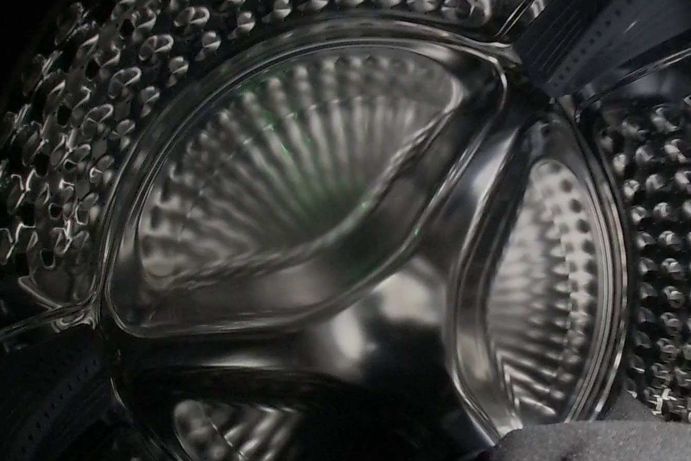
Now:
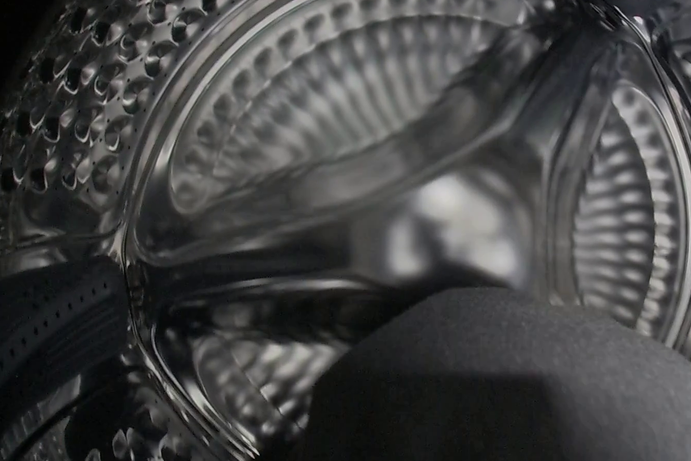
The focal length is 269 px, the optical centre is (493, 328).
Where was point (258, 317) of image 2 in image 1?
[225, 386]
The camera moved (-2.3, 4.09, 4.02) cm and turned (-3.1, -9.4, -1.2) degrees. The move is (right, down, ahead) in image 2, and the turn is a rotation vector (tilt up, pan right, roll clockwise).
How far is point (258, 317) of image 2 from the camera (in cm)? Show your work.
In image 1: (225, 386)
Lens distortion: too large to triangulate
Depth ≈ 13.4 cm
